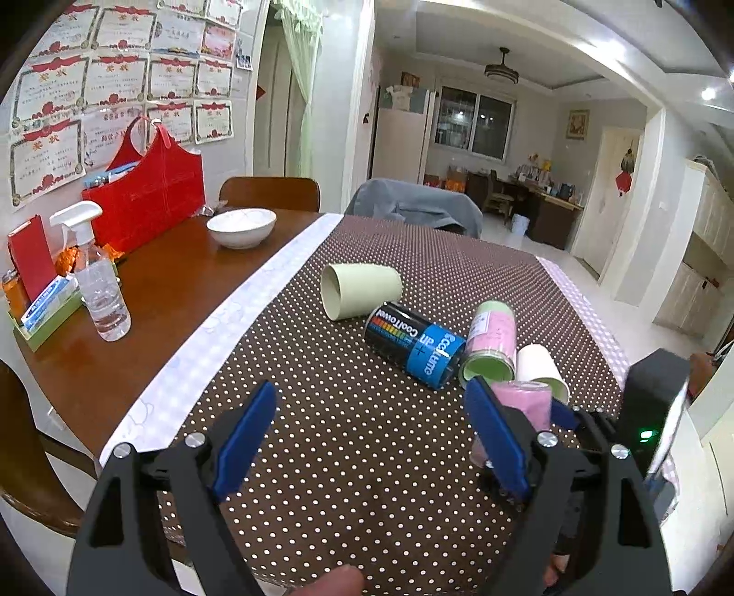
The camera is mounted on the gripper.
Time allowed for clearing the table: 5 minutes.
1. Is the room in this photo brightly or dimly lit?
Brightly lit
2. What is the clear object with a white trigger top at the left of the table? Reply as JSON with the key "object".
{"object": "spray bottle"}
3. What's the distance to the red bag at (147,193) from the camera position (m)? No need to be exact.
0.54 metres.
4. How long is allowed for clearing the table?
5 minutes
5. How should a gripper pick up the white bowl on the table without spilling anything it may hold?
Grip it gently by the rim and keep it level while lifting slowly.
